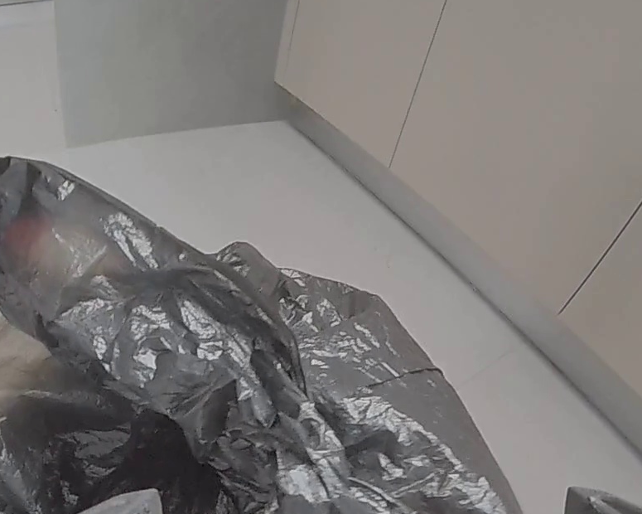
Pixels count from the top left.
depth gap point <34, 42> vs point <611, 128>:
81.8 cm.
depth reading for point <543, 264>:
53.5 cm.
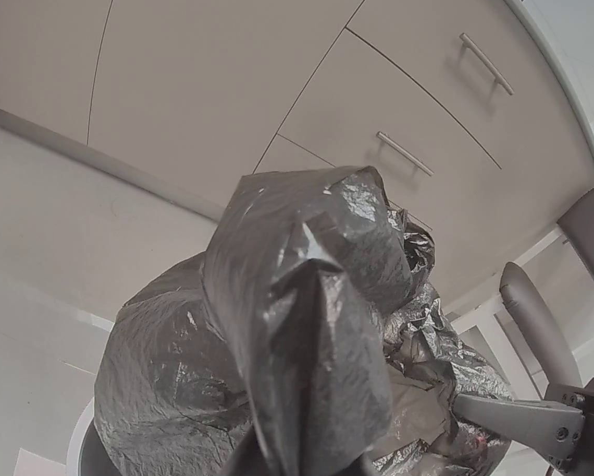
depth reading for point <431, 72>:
39.3 cm.
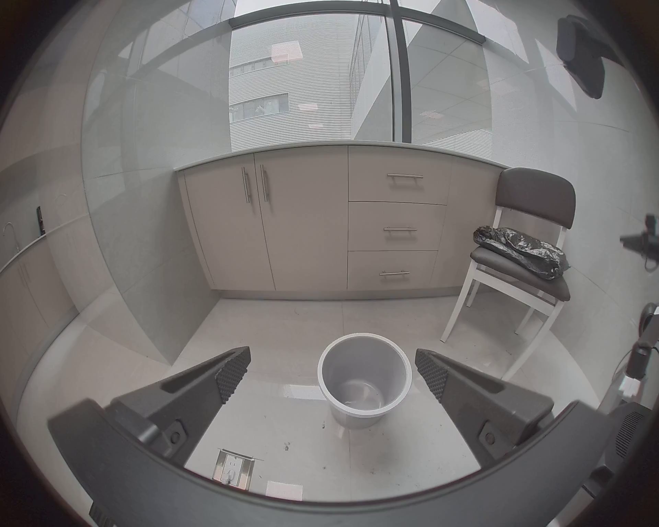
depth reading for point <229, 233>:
75.9 cm.
